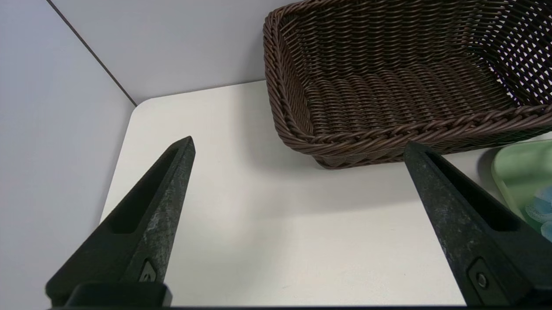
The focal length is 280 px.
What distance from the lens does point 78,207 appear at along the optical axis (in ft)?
1.005

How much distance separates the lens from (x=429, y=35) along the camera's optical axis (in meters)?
0.343

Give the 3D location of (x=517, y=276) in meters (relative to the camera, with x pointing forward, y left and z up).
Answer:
(0.063, -0.054, -0.027)

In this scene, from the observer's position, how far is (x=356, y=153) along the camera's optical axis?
214 millimetres

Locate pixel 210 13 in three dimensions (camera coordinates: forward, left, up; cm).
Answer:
(32.8, 7.7, 16.6)

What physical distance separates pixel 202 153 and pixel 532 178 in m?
0.355

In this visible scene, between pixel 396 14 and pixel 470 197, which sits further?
pixel 396 14

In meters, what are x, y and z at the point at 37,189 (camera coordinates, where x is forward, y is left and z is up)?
(0.263, 0.225, -0.033)

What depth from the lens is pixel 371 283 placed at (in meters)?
0.251

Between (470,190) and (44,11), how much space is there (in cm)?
40.9

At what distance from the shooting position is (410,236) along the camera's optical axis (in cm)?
26.6

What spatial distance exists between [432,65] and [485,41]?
63 millimetres

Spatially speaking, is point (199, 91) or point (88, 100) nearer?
point (88, 100)

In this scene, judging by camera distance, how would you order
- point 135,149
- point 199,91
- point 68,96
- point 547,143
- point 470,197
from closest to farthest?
1. point 470,197
2. point 547,143
3. point 68,96
4. point 135,149
5. point 199,91

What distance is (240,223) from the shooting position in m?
0.300

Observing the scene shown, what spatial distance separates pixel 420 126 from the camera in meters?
0.213

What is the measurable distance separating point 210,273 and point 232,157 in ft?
0.439

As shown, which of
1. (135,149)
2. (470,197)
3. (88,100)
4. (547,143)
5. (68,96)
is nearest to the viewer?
(470,197)

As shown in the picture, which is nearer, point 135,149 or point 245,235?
point 245,235

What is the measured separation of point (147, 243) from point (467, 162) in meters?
0.325

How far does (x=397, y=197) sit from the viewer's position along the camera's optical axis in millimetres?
288

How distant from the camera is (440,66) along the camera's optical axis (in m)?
0.358

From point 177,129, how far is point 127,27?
13.7 centimetres
